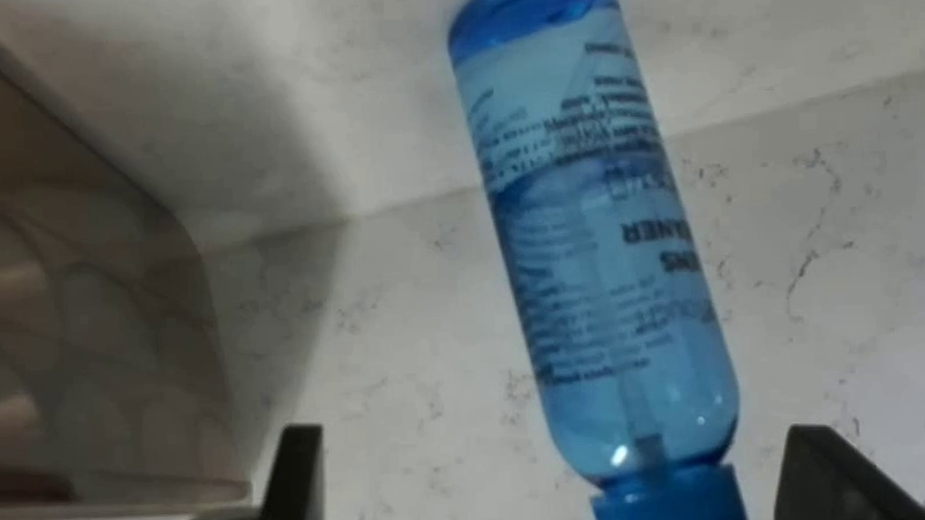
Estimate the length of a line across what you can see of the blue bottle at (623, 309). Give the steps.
Actual span ≈ 3.1 cm
Edge pixels: (525, 340), (707, 284)
Apparent span = √((707 − 525)² + (340 − 284)²) = 190 px
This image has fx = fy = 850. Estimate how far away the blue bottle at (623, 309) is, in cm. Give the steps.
Depth = focal length × actual span ÷ apparent span = 850 × 3.1 ÷ 190 = 13.9 cm
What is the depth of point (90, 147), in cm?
16.8
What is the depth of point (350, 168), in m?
0.211
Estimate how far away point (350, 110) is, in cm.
18.2
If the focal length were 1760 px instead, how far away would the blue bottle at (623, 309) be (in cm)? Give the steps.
Depth = focal length × actual span ÷ apparent span = 1760 × 3.1 ÷ 190 = 28.7 cm
